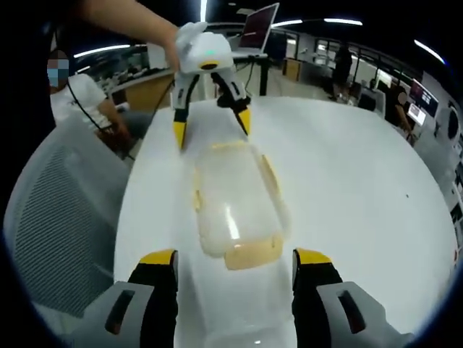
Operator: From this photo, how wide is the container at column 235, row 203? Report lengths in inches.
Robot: about 4.6 in
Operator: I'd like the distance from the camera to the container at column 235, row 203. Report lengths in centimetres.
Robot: about 19.9 cm
